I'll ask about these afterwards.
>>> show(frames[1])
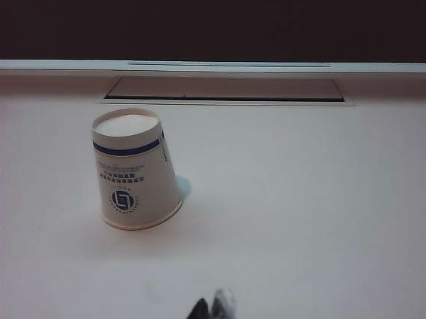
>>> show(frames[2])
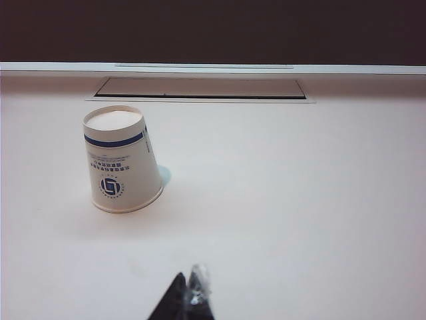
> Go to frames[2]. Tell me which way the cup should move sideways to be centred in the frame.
right
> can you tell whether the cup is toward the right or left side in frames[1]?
left
